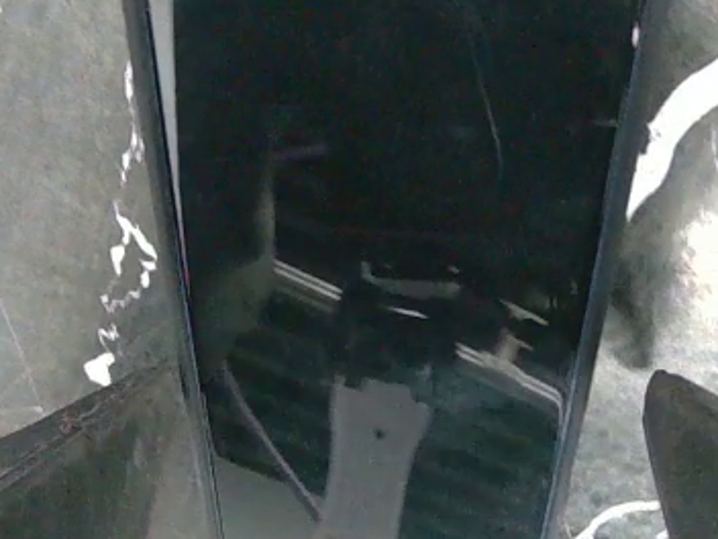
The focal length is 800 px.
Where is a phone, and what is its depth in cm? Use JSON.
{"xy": [390, 56], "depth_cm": 11.6}
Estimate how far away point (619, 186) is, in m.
0.126
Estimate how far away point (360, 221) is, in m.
0.131
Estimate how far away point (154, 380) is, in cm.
14.0
